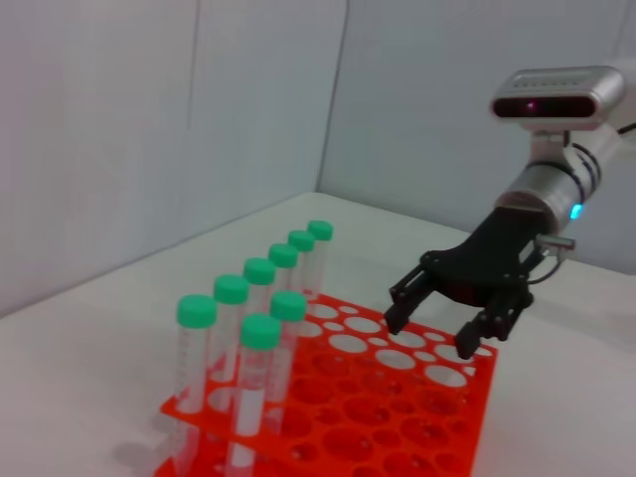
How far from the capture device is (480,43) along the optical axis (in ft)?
2.795

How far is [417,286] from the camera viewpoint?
454 mm

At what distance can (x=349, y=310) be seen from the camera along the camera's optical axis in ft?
1.635

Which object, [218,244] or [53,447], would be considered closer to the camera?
[53,447]

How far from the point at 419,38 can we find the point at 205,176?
1.317 ft

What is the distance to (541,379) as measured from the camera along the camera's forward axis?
0.544 metres

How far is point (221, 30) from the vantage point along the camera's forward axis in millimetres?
640

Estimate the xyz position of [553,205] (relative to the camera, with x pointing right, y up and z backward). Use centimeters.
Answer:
(18.8, 2.8, -47.6)

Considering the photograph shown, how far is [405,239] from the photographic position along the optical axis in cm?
84.6

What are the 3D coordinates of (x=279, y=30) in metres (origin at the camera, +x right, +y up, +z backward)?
(-0.039, 0.260, -0.750)

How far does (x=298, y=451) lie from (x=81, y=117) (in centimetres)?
32.7

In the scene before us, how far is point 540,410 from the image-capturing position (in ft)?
1.624

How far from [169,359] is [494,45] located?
634 mm

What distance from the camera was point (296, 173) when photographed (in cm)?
91.7

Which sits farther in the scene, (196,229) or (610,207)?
(610,207)

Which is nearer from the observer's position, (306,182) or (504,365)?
(504,365)

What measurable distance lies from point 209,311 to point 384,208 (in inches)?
26.48
